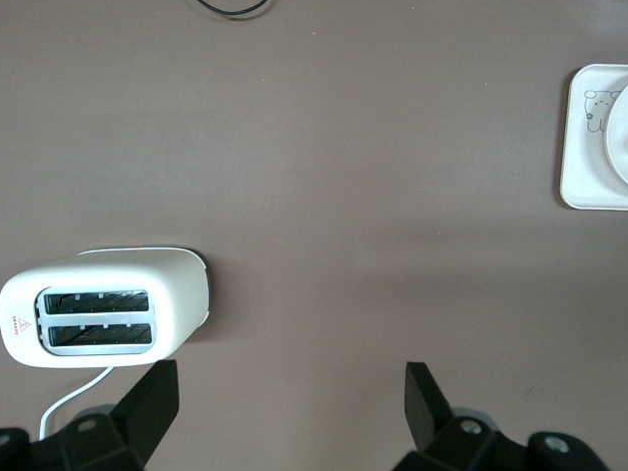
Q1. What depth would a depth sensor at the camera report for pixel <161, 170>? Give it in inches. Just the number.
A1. 23.9

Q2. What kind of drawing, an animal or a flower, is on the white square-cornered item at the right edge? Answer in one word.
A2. Animal

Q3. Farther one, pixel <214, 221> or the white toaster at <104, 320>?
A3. pixel <214, 221>

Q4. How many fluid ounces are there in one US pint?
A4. 16 fluid ounces

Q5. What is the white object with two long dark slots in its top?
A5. A toaster

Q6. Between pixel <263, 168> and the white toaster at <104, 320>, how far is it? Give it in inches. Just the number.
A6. 12.1

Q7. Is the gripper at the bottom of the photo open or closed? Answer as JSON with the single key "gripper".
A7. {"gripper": "open"}

